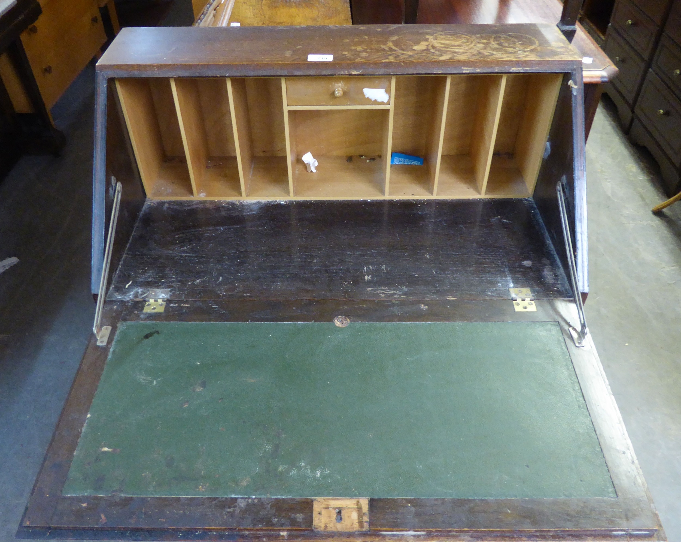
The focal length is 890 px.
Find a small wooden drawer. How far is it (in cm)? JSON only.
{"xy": [335, 90], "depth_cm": 137.8}
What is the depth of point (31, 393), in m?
1.65
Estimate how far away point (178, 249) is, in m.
1.40
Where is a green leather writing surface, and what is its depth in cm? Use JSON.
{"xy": [337, 412], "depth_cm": 117.5}
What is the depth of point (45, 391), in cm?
165.6
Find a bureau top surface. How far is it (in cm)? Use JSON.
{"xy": [336, 44], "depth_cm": 140.6}
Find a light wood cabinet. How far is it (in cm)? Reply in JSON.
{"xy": [341, 134], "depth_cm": 159.6}
